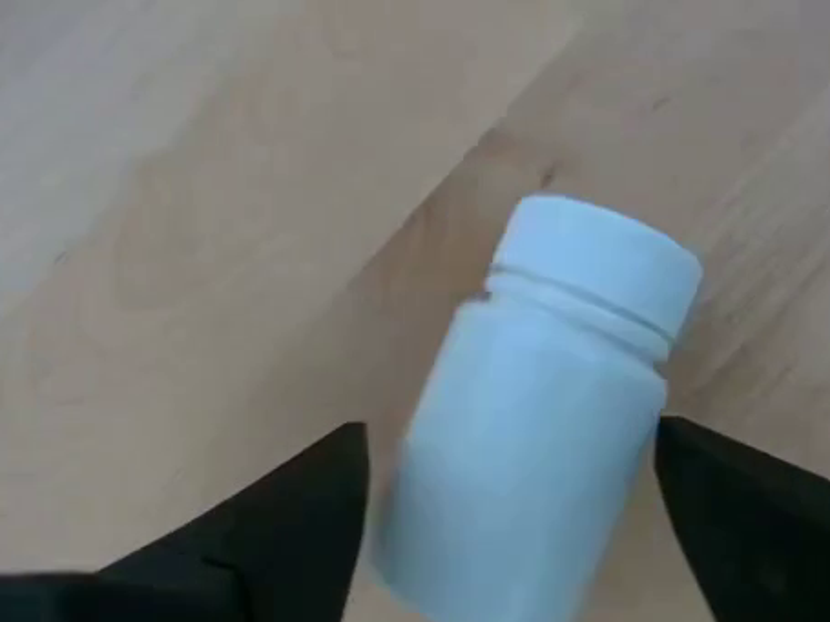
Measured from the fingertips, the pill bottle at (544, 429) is 20mm away.
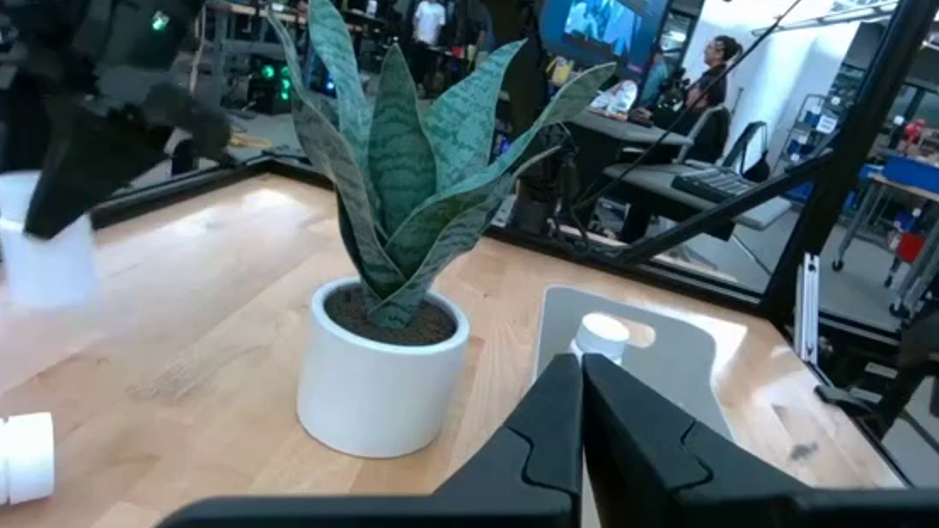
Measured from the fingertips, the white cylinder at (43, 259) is 345mm away.
